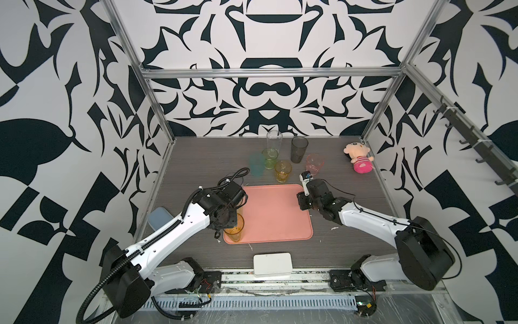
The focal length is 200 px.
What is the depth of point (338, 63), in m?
0.947
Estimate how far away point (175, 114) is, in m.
1.163
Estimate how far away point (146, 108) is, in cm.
104.5
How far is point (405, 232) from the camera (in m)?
0.473
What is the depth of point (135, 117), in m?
0.944
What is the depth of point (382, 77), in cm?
100.4
